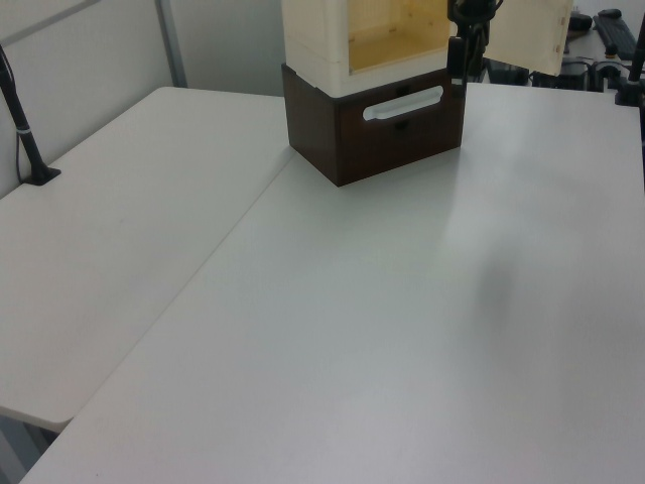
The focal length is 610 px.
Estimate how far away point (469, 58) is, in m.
0.974
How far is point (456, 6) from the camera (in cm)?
94.4
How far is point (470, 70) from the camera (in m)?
1.073
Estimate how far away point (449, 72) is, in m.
0.967
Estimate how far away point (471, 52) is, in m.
0.974
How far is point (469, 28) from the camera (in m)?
0.951
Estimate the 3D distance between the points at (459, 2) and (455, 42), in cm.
6.0
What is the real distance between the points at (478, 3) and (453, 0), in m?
0.040
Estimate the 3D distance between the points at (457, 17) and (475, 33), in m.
0.045
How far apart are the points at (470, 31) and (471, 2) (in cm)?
4.4
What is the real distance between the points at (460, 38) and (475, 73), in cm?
14.4
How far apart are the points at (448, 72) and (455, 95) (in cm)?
5.1
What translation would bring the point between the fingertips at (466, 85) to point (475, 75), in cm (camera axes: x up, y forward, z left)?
2.5, 2.8, -2.2
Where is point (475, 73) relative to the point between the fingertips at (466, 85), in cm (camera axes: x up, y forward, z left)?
2.8, 2.6, -2.2
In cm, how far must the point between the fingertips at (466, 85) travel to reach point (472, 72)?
4.4
